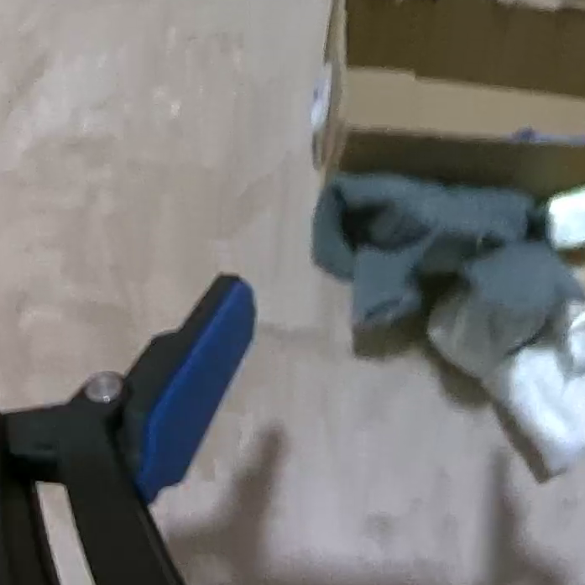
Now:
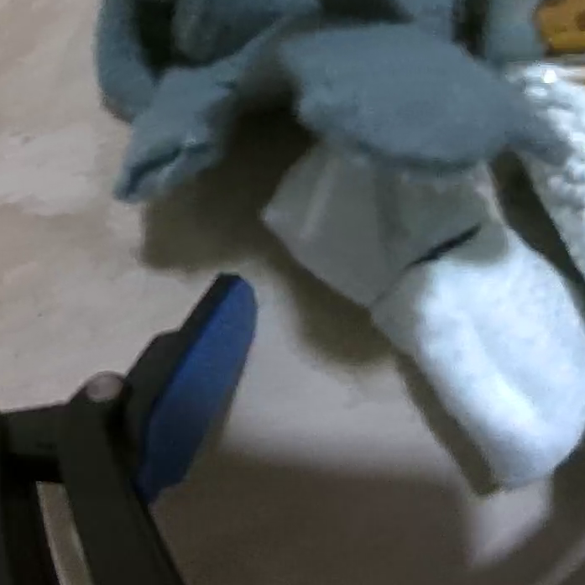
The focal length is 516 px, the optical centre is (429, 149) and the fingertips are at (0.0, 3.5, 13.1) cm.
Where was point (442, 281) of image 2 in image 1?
[521, 362]
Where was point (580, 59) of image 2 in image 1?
out of view
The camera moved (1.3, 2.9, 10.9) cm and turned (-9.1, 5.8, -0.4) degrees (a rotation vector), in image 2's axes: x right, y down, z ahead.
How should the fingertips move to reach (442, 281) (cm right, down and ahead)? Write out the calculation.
Same point in image 1: (521, 362)
Lens distortion: too large to triangulate
Estimated depth ≈ 10.1 cm
Right of the camera = (x - centre x) × depth / focal length = (442 - 429) × 10.1 / 516 = 0.3 cm
Down from the camera = (y - centre y) × depth / focal length = (281 - 149) × 10.1 / 516 = 2.6 cm
From the fingertips = (right, down, depth) - fingertips = (0.3, 2.6, 10.1) - (0.0, 3.5, 13.1) = (0.3, -0.9, -3.0) cm
Is that point where the fingertips would close? maybe
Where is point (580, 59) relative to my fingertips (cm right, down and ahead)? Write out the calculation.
Same point in image 1: out of view, so can't triangulate
Estimated depth ≈ 13.4 cm
Right of the camera ≈ 4.1 cm
Down from the camera ≈ -2.4 cm
From the fingertips = (right, down, depth) - fingertips = (4.1, -2.4, 13.4) - (0.0, 3.5, 13.1) = (4.1, -5.9, 0.3) cm
Is that point where the fingertips would close? no
